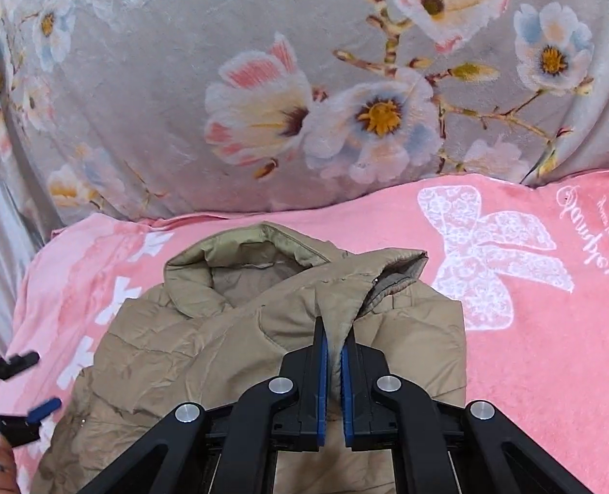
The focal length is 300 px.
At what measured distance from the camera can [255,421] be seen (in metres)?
0.064

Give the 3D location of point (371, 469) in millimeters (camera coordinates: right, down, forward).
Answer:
(48, 173, 182)

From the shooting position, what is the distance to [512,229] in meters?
0.365

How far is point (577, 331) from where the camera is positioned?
0.217 meters

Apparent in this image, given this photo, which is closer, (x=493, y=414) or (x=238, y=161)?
(x=493, y=414)

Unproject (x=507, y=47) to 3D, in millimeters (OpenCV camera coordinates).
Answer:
(275, -287, 279)

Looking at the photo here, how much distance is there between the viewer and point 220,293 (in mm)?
403

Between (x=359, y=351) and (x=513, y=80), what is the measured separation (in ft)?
1.505

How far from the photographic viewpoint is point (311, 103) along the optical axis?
0.380 m

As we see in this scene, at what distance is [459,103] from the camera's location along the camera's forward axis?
37.2cm

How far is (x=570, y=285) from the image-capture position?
0.260 m

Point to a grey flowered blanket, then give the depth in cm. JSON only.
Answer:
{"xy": [284, 72], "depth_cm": 34.6}

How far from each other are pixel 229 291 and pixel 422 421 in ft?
1.191

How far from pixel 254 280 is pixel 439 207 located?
0.302m

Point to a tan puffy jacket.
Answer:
[235,338]

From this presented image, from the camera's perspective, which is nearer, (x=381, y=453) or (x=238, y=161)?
(x=381, y=453)

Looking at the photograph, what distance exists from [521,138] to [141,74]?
2.010 ft

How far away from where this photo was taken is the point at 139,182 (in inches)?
21.66

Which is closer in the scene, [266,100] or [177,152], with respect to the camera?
[266,100]
